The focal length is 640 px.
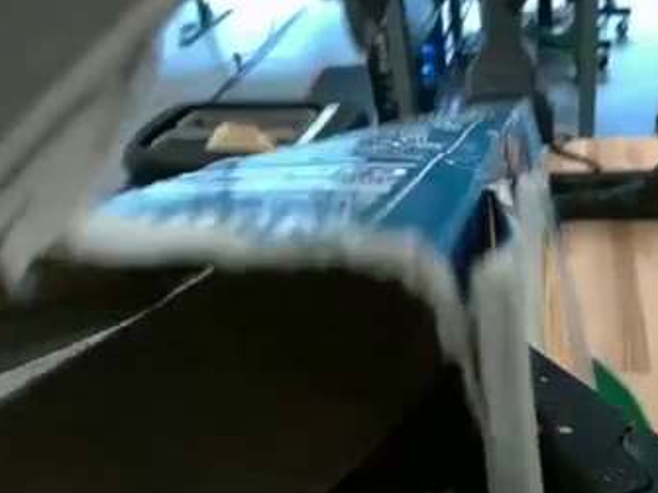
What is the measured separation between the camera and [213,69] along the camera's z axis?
3.94 metres

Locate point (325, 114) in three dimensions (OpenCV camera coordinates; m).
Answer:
(-0.001, -0.121, 0.601)

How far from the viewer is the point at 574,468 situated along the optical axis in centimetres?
6.2

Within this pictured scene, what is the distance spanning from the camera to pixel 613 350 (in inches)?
19.43

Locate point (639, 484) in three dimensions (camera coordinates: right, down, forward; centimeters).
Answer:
(2.9, 2.3, 5.6)

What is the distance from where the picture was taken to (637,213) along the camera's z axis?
626 millimetres

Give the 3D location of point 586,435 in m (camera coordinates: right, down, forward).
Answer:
(0.029, 0.021, 0.067)

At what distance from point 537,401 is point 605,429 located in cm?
1.1

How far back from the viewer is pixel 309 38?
13.300 feet

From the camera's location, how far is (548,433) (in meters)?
0.07

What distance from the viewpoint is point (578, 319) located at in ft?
1.75

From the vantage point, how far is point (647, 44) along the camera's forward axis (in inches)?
122.43

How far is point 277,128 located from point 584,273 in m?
0.32

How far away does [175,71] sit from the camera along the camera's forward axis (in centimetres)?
402.4
